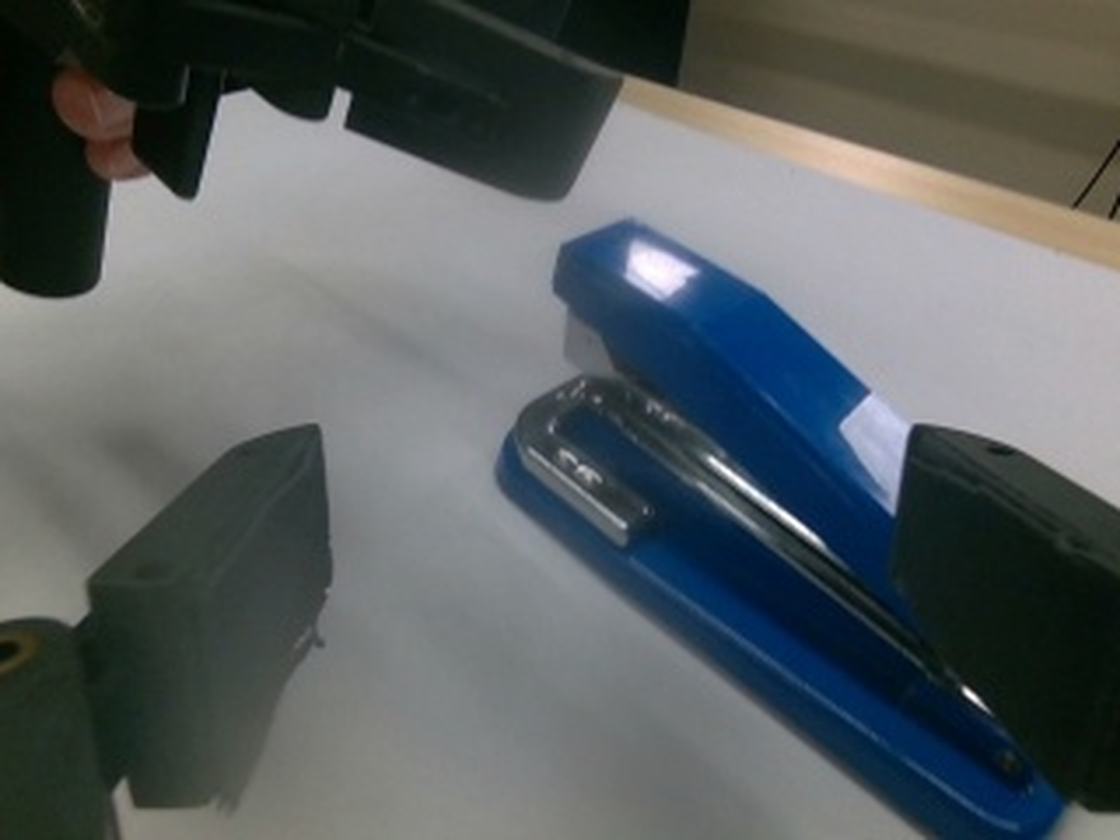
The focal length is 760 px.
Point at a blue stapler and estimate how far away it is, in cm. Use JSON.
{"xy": [705, 463], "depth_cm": 16.0}
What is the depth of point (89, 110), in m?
0.144
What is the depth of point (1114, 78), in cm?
108.8
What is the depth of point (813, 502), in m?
0.137
